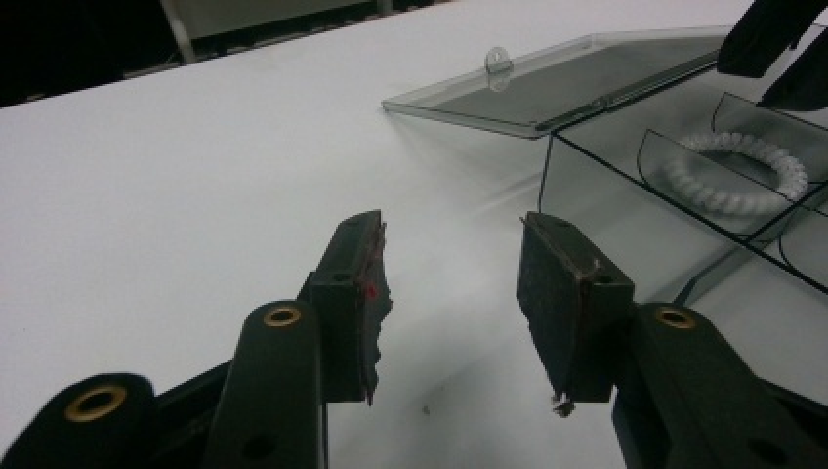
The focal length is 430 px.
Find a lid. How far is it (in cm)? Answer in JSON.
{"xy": [534, 92], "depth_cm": 25.6}
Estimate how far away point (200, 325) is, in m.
0.148
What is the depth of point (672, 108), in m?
0.183
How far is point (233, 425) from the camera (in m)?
0.050
